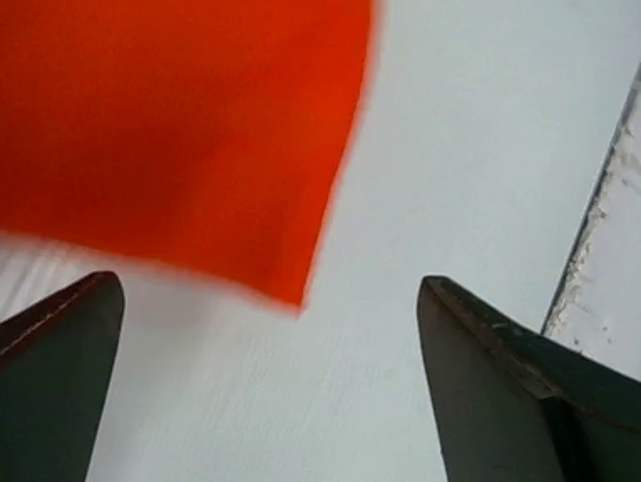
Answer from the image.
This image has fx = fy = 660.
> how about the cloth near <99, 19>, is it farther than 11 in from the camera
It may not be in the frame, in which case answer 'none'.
No
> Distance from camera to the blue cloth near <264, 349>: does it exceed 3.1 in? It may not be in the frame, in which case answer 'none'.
none
